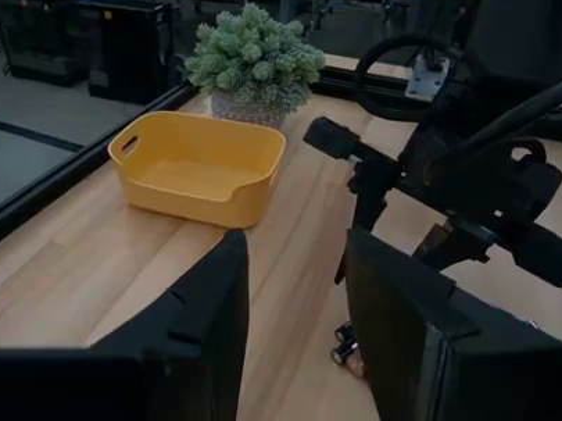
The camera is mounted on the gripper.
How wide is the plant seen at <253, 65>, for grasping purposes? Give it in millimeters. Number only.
98
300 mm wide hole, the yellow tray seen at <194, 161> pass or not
Yes.
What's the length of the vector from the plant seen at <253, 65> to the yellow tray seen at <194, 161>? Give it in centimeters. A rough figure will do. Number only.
12
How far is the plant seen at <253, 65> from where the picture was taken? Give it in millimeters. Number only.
476
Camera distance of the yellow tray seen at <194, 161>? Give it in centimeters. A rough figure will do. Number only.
49
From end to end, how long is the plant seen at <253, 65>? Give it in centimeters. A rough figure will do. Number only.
14
